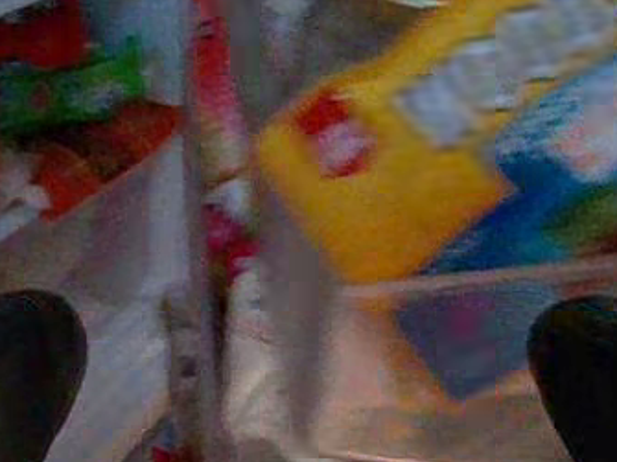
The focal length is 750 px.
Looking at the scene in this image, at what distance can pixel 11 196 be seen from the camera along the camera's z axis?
604 mm

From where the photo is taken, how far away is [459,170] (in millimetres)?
122

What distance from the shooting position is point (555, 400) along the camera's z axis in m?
0.115

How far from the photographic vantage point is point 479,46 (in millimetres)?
122

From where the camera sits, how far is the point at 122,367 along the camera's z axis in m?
0.854

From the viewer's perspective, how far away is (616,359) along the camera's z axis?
9.4cm

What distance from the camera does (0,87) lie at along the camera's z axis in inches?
22.71
